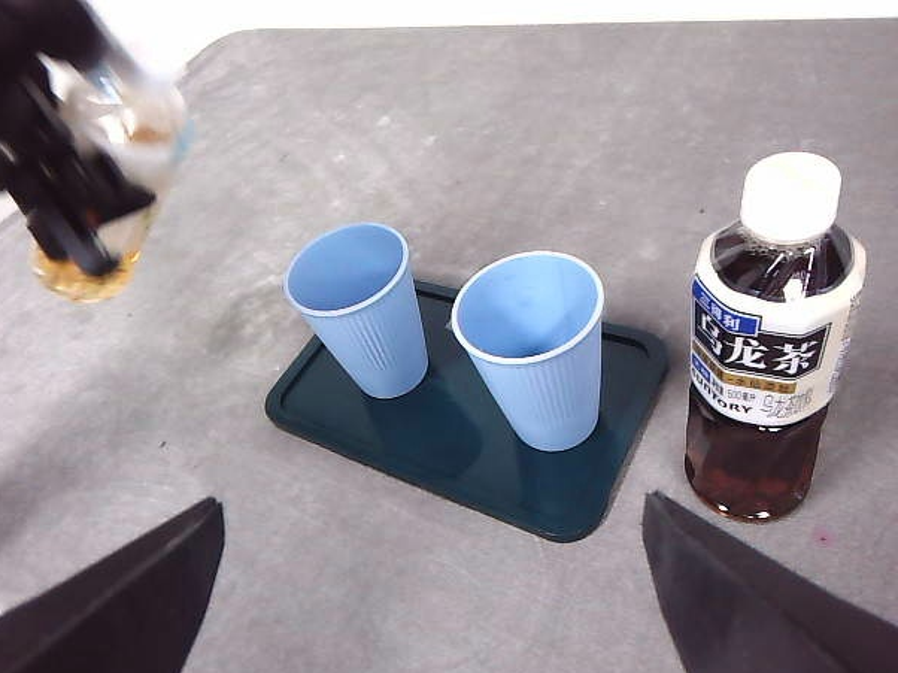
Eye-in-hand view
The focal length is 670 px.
How much should the hand move in the plane normal to the approach direction to point right at the bottle located at 780,276?
Right by 0.13m and up by 0.01m.
how far left-right is the cap relative to the hand
Right by 0.12m.
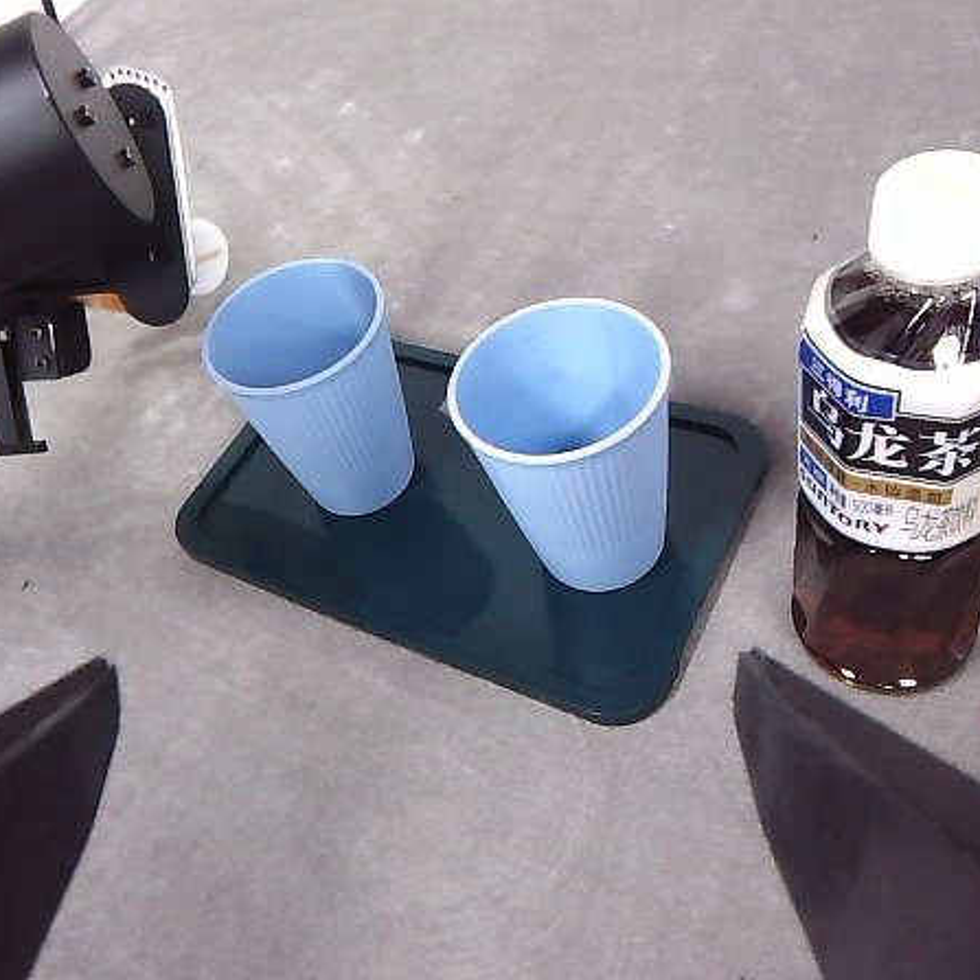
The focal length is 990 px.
How much should the hand move in the plane normal to the approach direction to point right at the cap located at 941,207?
Right by 0.12m and up by 0.04m.
how far left-right is the bottle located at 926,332 relative to the hand
Right by 0.13m.
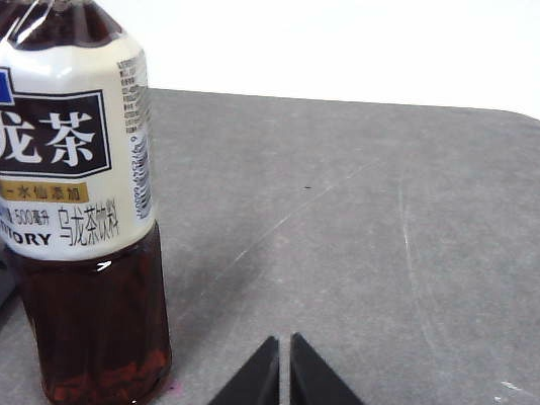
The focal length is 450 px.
How much should the hand move in the plane normal to the approach direction to point right at the bottle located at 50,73?
Left by 0.07m and up by 0.07m.
